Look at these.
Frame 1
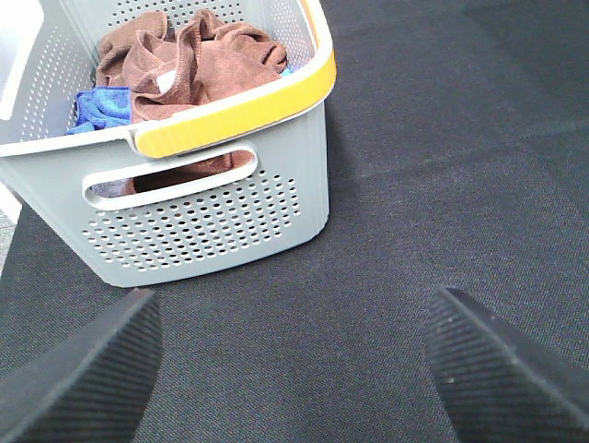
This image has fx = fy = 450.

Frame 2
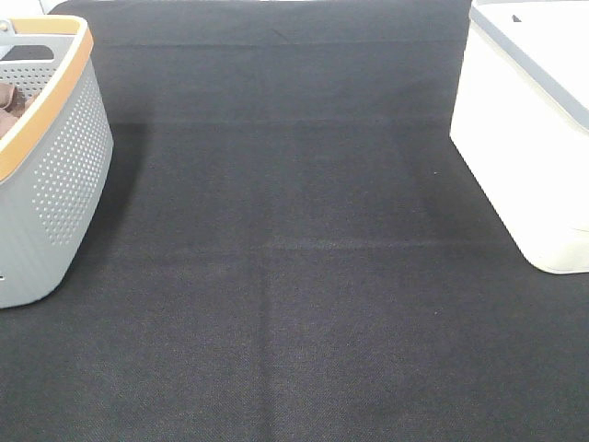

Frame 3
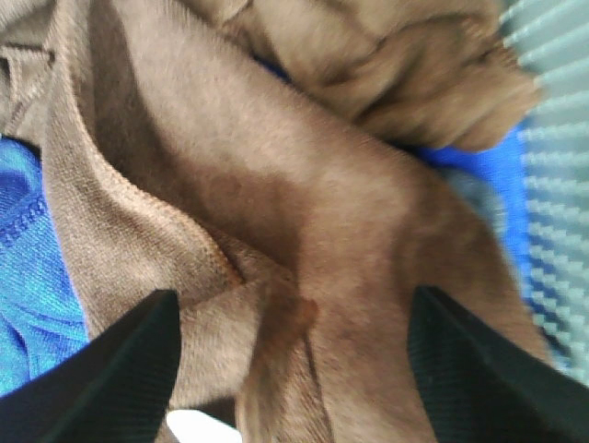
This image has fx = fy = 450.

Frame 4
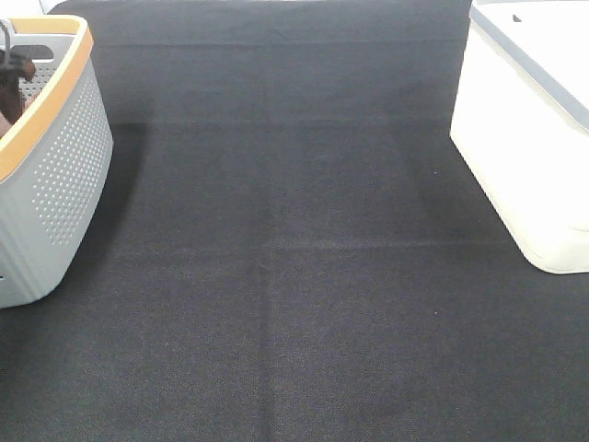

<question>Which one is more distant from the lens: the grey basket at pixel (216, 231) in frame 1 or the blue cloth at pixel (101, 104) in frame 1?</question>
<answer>The blue cloth is more distant.</answer>
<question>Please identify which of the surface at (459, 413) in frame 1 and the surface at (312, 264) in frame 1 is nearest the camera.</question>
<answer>I'd say the surface at (459, 413) in frame 1.</answer>
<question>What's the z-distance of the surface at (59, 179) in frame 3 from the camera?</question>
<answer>157 millimeters from the camera.</answer>
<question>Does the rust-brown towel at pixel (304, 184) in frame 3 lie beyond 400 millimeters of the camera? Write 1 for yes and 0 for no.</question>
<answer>0</answer>
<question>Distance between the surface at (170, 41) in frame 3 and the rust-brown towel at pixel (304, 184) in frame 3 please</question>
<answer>My estimate is 71 millimeters.</answer>
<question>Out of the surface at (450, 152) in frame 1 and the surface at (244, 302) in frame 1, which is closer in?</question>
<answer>That's the surface at (244, 302) in frame 1.</answer>
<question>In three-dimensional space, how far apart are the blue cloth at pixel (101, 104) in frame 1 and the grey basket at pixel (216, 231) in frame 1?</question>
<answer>The distance is about 215 millimeters.</answer>
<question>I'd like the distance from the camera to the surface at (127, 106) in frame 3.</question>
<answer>167 millimeters or so.</answer>
